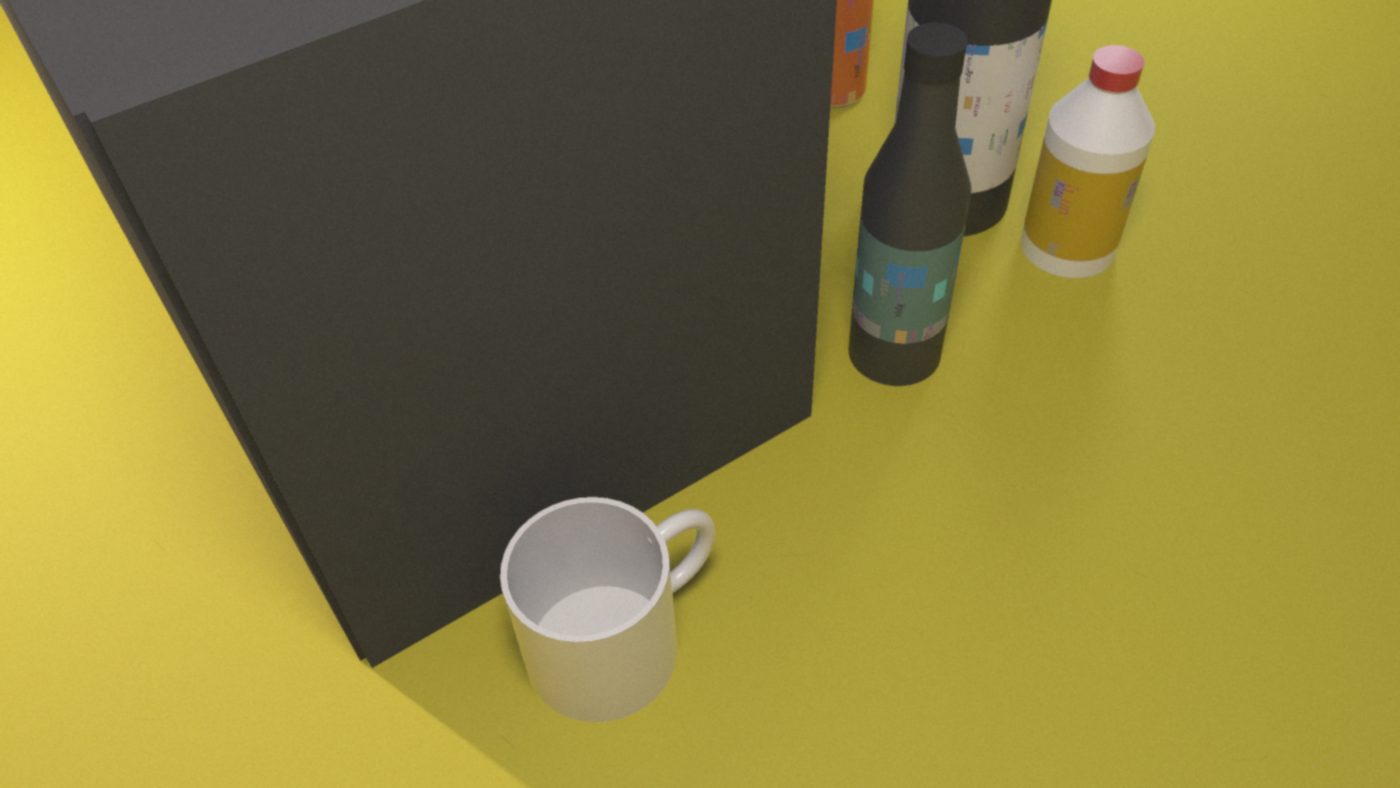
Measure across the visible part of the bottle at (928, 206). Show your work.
Real span ≈ 5.8 cm
Edge pixels: (862, 194), (966, 213)
Span in pixels = sqrt((966 - 862)^2 + (213 - 194)^2) = 106 px
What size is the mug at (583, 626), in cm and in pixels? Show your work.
Real span ≈ 11.1 cm
Edge pixels: (557, 711), (623, 503)
Span in pixels = sqrt((623 - 557)^2 + (711 - 503)^2) = 218 px
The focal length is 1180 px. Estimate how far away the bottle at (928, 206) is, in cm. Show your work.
Depth = focal length * real span / span in pixels = 1180 * 5.8 / 106 = 64.6 cm
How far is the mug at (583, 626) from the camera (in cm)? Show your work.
Depth = focal length * real span / span in pixels = 1180 * 11.1 / 218 = 60.1 cm
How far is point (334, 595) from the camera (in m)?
0.573
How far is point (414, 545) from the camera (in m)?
0.585
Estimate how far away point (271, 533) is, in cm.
68.9
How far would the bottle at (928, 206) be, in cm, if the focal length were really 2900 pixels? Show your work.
Depth = focal length * real span / span in pixels = 2900 * 5.8 / 106 = 158.7 cm
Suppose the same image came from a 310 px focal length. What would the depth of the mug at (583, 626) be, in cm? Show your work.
Depth = focal length * real span / span in pixels = 310 * 11.1 / 218 = 15.8 cm
